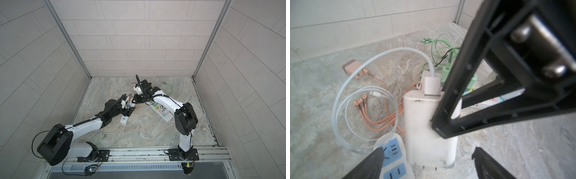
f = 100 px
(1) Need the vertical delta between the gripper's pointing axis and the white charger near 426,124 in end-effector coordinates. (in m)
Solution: up by 0.03 metres
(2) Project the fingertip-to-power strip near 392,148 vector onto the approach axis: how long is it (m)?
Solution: 0.06 metres
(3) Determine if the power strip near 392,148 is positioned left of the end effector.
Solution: yes
